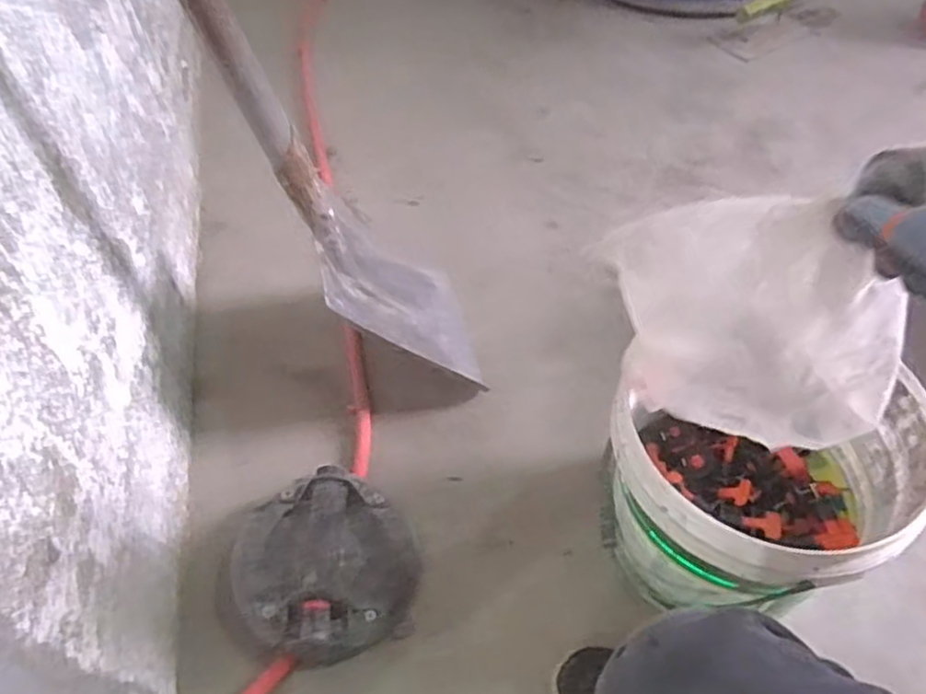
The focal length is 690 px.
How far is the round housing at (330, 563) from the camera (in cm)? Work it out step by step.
Edges: (236, 631), (411, 530)
Physical span: about 20.7 cm
Apparent span = sqrt((411 - 236)^2 + (631 - 530)^2) = 202 px
Depth = focal length * physical span / apparent span = 690 * 20.7 / 202 = 70.7 cm
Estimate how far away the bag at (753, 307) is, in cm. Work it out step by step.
Edges: (621, 298), (908, 298)
Physical span: about 19.2 cm
Apparent span = 908 - 621 = 287 px
Depth = focal length * physical span / apparent span = 690 * 19.2 / 287 = 46.2 cm
